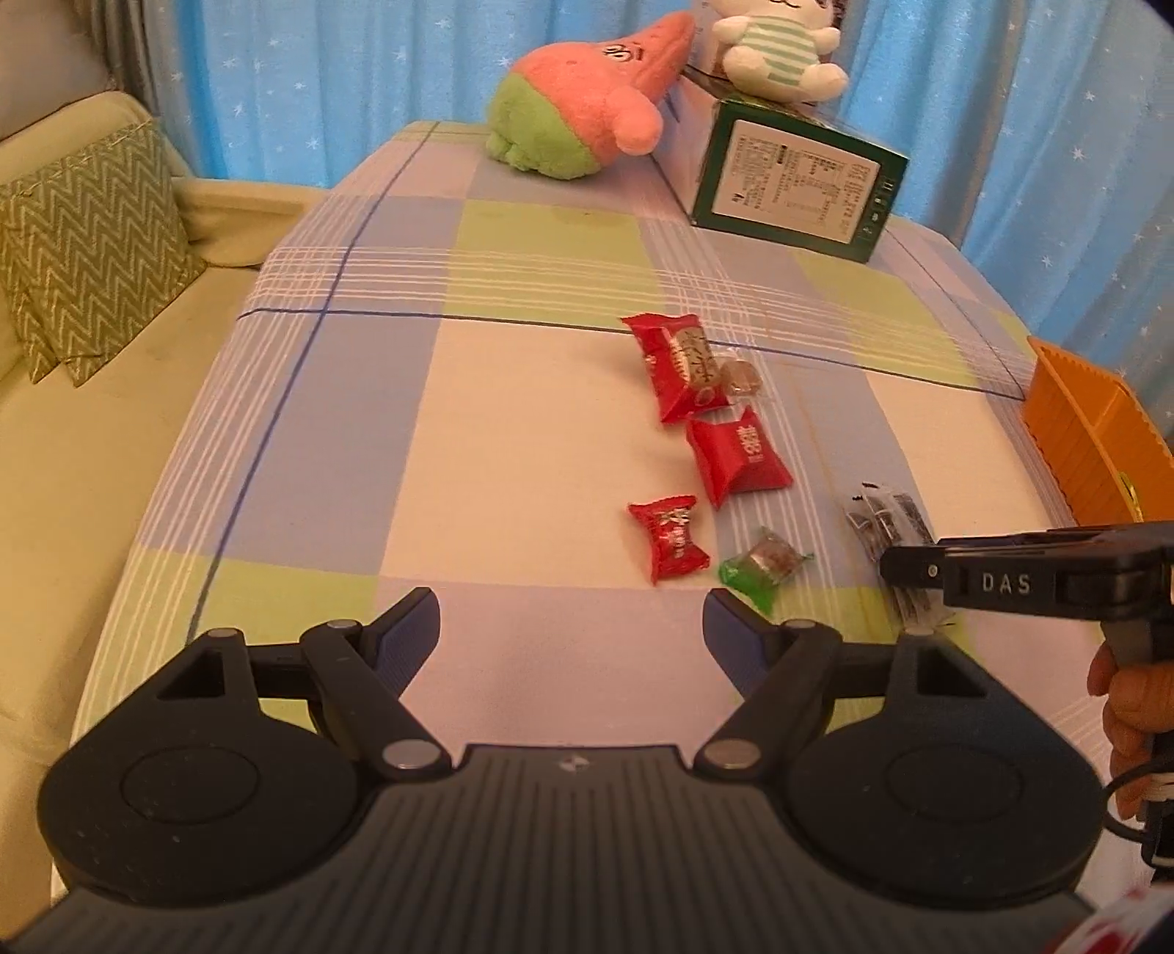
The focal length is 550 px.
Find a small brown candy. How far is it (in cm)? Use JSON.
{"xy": [742, 378], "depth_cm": 31.3}
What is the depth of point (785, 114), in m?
0.372
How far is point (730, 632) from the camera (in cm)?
11.6
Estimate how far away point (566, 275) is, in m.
0.367
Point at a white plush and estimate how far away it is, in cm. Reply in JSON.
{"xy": [773, 48], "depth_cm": 34.8}
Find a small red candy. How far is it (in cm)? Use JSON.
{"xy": [670, 537], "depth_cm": 22.6}
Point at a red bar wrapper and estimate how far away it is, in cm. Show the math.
Location: (678, 362)
Endpoints: (648, 372), (710, 348)
Apparent span = √((710 − 648)² + (372 − 348)²) = 66 px
True span ≈ 3.6 cm
Distance from the camera = focal length × true span ÷ apparent span = 550 × 3.6 ÷ 66 = 30.0 cm
